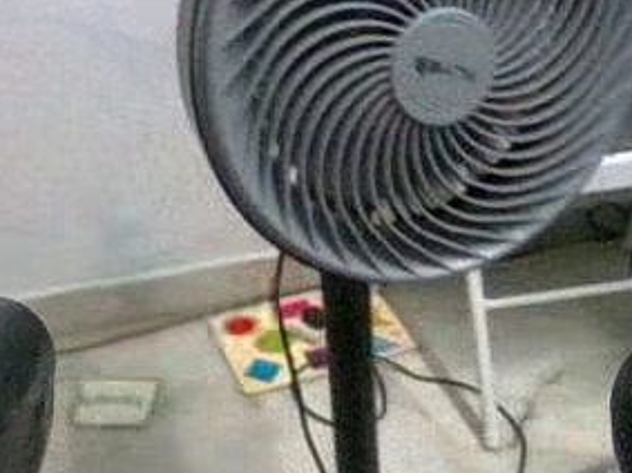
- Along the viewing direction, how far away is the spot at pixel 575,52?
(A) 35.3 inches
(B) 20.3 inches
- (B)
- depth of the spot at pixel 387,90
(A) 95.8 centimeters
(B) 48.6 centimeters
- (B)
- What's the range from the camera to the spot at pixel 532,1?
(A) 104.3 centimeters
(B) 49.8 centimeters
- (B)
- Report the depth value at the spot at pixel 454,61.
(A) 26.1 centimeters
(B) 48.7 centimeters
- (B)
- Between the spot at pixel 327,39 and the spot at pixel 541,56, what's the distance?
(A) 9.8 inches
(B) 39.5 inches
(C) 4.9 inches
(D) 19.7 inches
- (C)
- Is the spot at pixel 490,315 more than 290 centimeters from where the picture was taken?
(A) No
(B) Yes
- (A)
